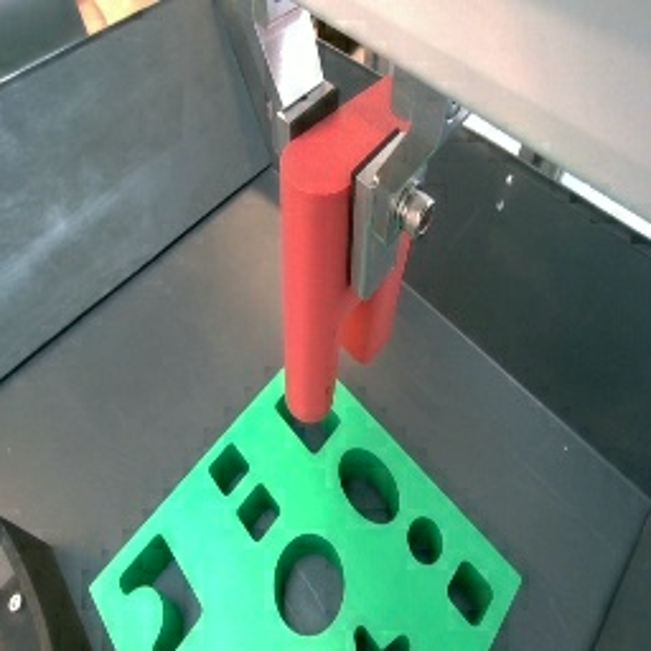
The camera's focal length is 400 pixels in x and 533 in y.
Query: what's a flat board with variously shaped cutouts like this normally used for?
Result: matching and inserting shaped pieces
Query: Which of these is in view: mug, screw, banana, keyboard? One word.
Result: screw
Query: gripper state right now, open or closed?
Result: closed on a red part
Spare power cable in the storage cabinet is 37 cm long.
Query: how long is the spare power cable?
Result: The spare power cable is 37 cm long.
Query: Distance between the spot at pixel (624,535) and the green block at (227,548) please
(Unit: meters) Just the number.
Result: 0.342
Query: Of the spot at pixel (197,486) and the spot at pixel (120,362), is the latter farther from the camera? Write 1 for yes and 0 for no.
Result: 1
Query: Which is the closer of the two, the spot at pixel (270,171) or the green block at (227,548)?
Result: green block at (227,548)
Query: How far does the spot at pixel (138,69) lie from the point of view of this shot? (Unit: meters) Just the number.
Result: 0.469
